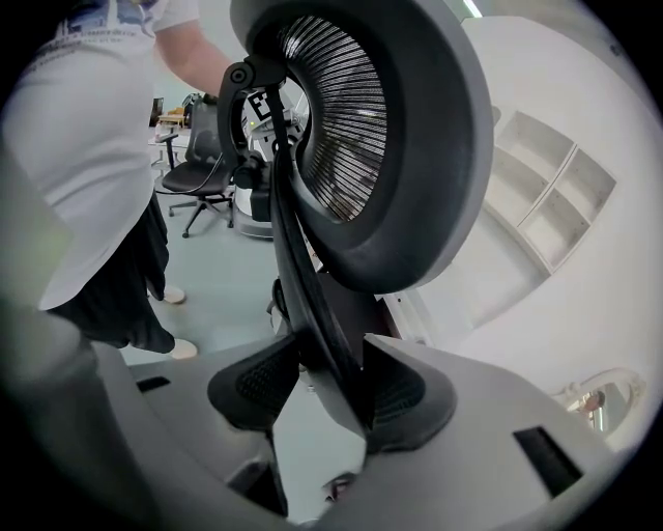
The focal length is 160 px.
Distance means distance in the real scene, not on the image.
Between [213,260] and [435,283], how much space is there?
4.997 ft

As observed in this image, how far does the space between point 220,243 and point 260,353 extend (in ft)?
4.695

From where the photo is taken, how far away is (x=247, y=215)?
1202 millimetres

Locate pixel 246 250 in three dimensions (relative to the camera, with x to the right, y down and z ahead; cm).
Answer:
(-73.0, -11.3, 122.9)

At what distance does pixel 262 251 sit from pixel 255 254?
2.92 inches

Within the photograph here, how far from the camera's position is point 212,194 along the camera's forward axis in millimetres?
934

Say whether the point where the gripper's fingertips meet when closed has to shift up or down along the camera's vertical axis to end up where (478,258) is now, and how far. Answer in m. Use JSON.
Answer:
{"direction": "up", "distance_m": 0.085}

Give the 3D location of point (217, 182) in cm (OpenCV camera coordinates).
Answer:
(-88.3, -62.7, 96.2)

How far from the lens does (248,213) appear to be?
118.8cm

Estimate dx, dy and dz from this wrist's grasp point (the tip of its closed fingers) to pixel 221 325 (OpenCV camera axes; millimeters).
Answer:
(-672, 322, 699)

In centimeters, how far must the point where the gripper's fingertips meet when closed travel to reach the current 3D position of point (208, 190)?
132.4

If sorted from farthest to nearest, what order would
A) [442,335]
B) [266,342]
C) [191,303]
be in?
1. [191,303]
2. [442,335]
3. [266,342]

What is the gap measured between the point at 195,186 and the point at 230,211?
594mm

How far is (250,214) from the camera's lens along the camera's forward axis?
3.891ft

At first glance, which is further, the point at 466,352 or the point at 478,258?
the point at 478,258

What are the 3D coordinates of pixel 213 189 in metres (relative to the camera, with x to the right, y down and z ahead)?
(-0.861, -0.543, 0.918)

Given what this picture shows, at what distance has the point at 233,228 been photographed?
1.316m

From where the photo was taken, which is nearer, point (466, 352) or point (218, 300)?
point (466, 352)

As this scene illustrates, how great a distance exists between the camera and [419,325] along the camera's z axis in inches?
24.12

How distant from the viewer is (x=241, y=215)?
121.3cm

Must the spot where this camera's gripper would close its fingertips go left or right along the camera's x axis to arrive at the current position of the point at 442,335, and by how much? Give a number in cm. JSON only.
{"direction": "right", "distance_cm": 52.1}

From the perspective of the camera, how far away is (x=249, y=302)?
0.977 m

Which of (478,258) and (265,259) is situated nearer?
(478,258)

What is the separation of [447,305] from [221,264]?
151.0 cm

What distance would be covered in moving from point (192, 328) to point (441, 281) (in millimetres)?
1527

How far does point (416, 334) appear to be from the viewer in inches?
24.03

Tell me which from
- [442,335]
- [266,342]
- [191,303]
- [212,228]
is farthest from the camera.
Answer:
[212,228]
